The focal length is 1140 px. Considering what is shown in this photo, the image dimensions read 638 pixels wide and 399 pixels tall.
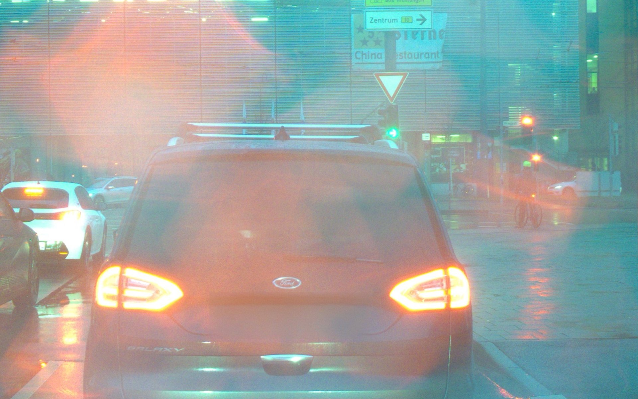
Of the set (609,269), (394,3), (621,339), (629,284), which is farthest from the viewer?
(394,3)

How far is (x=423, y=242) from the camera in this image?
4.78 metres

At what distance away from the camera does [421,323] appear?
15.9ft

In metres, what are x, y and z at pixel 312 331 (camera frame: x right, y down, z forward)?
(-0.02, 0.56, 4.69)

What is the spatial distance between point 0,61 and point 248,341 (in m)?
22.5

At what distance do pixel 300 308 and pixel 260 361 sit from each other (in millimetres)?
273

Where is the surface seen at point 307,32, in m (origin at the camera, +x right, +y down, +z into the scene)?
(-0.21, -3.87, 27.20)

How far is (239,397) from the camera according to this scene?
470cm

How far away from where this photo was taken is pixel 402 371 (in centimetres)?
471

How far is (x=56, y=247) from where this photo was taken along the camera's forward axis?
17.7m

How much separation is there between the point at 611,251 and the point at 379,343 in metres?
15.8

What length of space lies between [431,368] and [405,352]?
126 millimetres

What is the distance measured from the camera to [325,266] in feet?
15.5

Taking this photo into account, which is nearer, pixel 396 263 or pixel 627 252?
pixel 396 263

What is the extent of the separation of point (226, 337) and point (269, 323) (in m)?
0.22

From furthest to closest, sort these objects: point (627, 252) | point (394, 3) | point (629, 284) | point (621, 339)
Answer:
point (394, 3) → point (627, 252) → point (629, 284) → point (621, 339)

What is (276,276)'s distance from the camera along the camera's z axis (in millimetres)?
4750

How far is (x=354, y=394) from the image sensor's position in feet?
15.3

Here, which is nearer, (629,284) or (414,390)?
(414,390)

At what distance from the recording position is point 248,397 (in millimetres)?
4695

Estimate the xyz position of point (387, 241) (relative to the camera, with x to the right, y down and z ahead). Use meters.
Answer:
(0.30, 0.19, 4.76)

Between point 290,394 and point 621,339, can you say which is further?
point 621,339

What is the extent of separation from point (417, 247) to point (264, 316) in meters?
0.72
